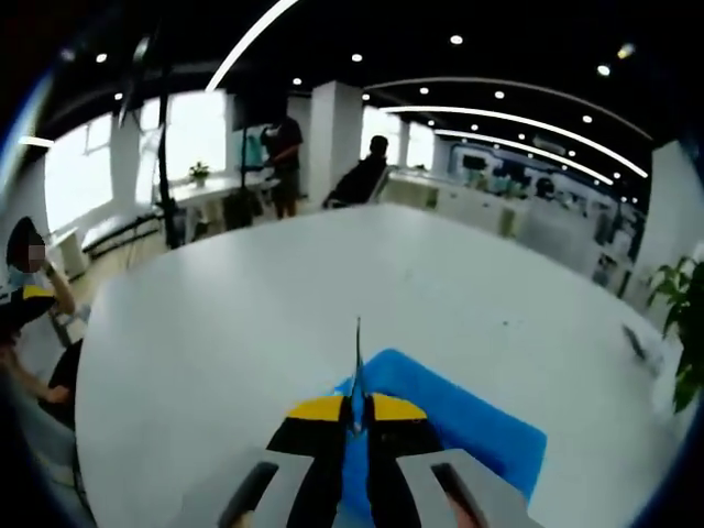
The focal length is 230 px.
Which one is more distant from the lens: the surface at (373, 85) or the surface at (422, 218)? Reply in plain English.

I think the surface at (373, 85).

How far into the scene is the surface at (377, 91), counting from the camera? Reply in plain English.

That's 3.53 m.

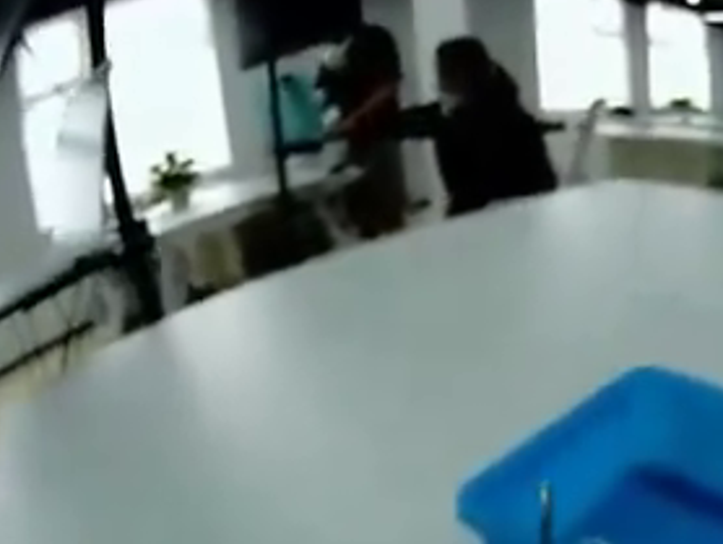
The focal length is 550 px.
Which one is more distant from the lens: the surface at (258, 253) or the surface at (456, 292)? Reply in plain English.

I think the surface at (258, 253).

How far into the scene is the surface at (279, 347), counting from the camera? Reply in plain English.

That's 0.50 m.

